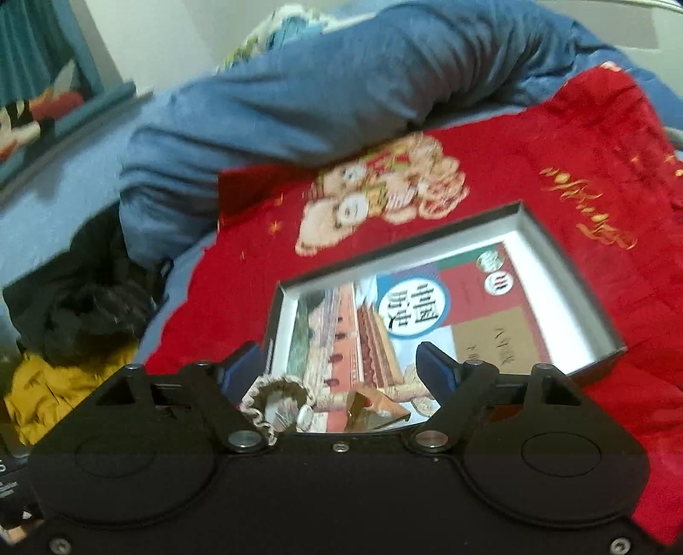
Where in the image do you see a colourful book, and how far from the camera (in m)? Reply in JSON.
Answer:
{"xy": [410, 312], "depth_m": 0.323}

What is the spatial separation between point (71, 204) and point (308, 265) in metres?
0.799

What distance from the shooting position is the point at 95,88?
2.542 feet

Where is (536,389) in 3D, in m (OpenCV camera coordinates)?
(0.053, 0.033, 0.069)

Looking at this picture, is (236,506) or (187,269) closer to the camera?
(236,506)

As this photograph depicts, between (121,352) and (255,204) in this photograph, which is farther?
(255,204)

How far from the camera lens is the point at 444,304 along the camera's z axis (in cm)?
31.1

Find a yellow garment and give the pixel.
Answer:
[56,393]

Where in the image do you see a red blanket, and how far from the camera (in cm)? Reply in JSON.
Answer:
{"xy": [576, 179], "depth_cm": 34.2}

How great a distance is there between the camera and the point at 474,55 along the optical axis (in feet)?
1.633

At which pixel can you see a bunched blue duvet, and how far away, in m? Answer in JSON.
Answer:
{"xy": [299, 98], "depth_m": 0.542}

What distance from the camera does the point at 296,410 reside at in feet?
0.914

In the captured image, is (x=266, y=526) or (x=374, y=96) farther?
(x=374, y=96)

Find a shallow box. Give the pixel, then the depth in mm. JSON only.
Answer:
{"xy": [534, 239], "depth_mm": 308}

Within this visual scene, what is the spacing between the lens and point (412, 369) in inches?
10.85

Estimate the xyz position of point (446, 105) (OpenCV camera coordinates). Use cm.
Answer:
(24.3, -37.2, 62.9)

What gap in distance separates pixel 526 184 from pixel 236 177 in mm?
514

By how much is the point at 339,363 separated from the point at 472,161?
39.3 cm

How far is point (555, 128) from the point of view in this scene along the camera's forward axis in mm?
452

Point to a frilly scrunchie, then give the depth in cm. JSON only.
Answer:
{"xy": [278, 397], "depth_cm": 30.0}

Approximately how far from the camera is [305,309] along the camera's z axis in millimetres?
390

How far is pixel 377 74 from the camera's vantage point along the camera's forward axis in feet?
1.670

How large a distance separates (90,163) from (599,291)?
1182 millimetres
